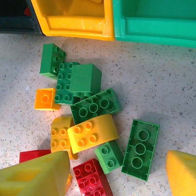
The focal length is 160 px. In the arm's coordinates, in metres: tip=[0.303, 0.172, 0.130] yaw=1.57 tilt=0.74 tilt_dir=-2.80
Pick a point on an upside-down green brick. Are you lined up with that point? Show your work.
Upside-down green brick: at (141, 149)
Spot straight below the gripper: (142, 148)
Gap right in the image ≈ -0.002 m
Gap up in the image ≈ -0.002 m
Image right, in the arm's axes = (cos(yaw), sin(yaw)) = (cos(1.57), sin(1.57)) = (0.001, 1.000)
Image up, in the arm's axes = (-sin(yaw), cos(yaw)) = (-1.000, 0.001)
Move = gap right · image right + gap up · image up = -0.002 · (0.001, 1.000) + (-0.002) · (-1.000, 0.001) = (0.002, -0.002) m
Goal = tip + move = (0.303, 0.172) + (0.002, -0.002) = (0.305, 0.170) m
Length of the move = √(0.002² + (-0.002)²) = 0.003 m
Lined up (within 0.02 m)? 0.003 < 0.02, so yes
